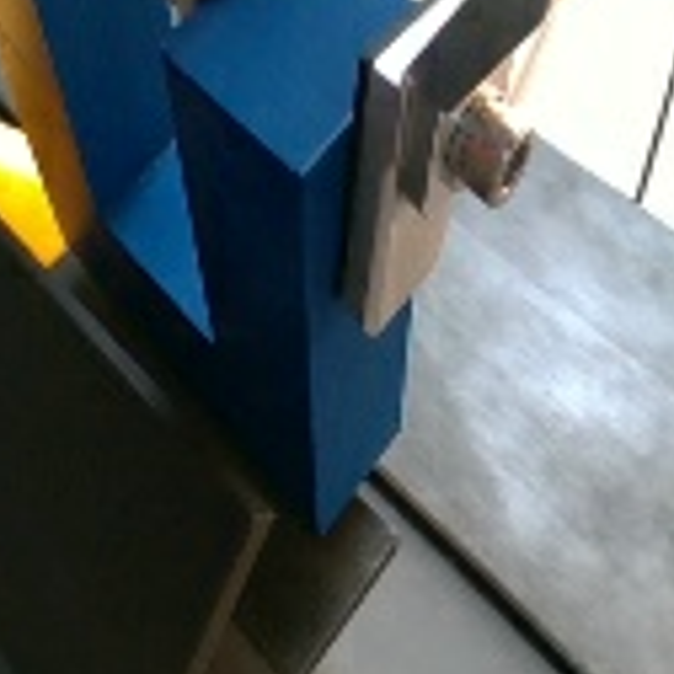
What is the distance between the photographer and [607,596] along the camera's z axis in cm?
34.7

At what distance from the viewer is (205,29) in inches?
4.99

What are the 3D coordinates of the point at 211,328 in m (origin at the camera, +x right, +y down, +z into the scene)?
(-0.026, -0.001, 0.170)

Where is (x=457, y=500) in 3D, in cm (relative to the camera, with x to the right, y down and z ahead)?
(5.1, 5.3, 36.5)

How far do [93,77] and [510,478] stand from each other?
0.819ft

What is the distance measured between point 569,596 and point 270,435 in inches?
8.17

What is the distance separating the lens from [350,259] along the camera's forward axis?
0.439ft

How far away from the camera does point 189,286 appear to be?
0.19 metres

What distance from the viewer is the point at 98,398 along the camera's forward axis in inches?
5.63

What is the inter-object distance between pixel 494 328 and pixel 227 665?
0.848 ft

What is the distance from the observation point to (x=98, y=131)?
183mm

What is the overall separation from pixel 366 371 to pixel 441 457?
21.2 centimetres

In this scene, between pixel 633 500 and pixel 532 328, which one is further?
pixel 532 328

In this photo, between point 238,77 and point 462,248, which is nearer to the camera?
point 238,77

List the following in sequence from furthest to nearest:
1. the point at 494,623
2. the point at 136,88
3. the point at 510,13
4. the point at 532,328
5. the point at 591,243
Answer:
1. the point at 591,243
2. the point at 532,328
3. the point at 494,623
4. the point at 136,88
5. the point at 510,13

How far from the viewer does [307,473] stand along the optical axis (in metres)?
0.17

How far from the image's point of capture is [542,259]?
43.6 centimetres

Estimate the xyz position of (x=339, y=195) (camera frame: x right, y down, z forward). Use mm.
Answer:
(0, -16, 127)

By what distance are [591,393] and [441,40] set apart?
0.31 meters

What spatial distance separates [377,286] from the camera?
13.1 cm

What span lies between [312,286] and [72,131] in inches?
2.91

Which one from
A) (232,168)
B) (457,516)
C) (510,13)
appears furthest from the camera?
(457,516)
